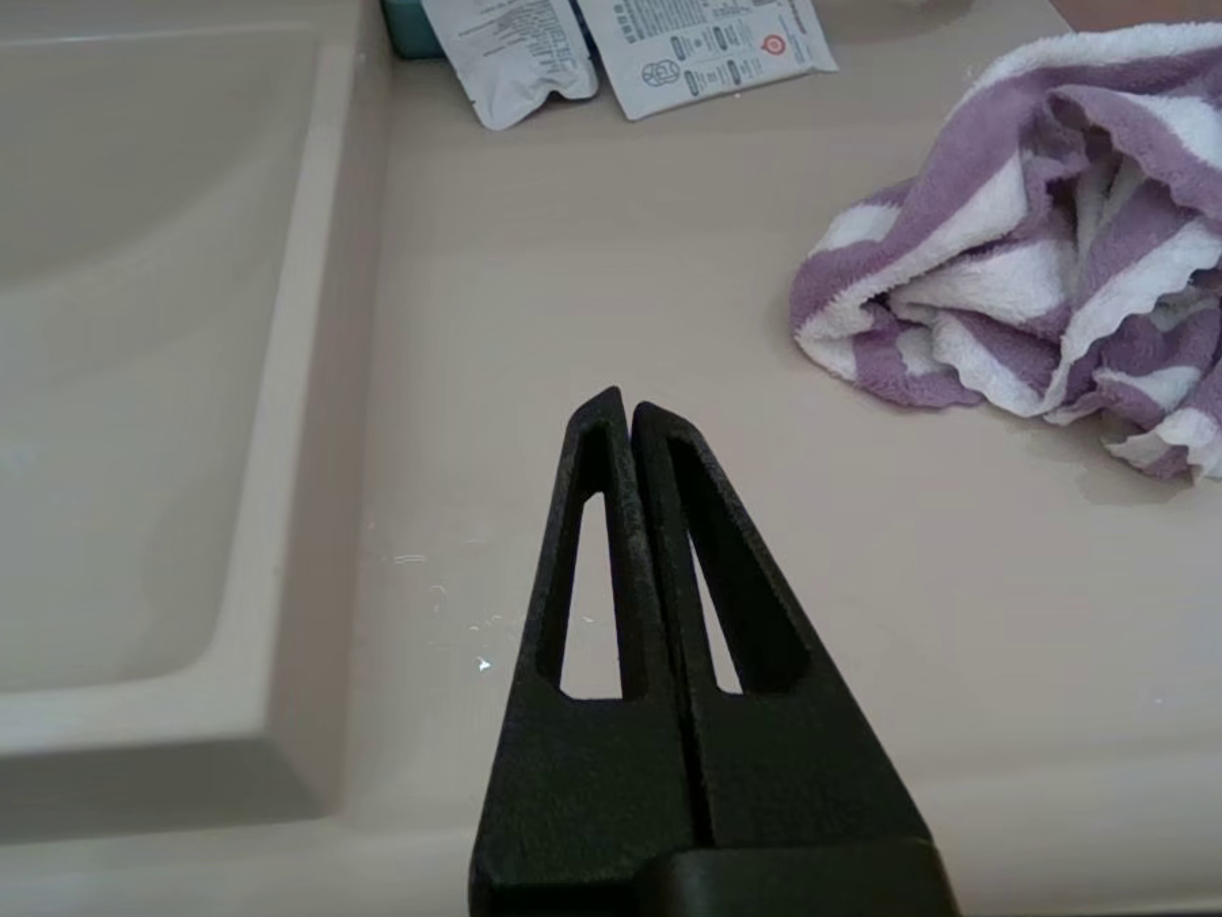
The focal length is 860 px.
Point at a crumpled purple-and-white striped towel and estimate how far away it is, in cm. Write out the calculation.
Location: (1125, 227)
Edge pixels: (1070, 421), (1179, 23)
Apparent size = √((1179 - 1070)² + (421 - 23)²) = 413 px
Actual size ≈ 13.4 cm
Depth = focal length × actual size / apparent size = 860 × 13.4 / 413 = 27.9 cm
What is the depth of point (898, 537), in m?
0.272
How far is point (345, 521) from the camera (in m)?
0.269
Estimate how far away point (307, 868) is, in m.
0.223
